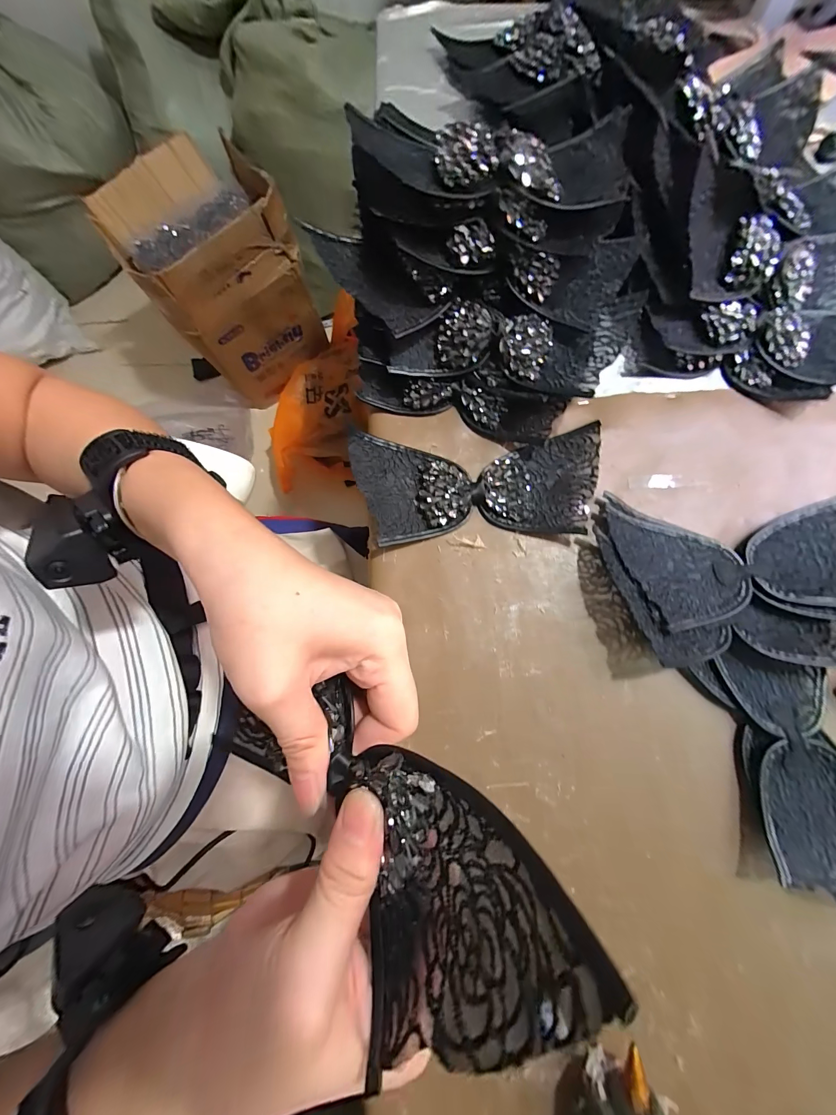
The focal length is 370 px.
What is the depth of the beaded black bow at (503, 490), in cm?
30.2
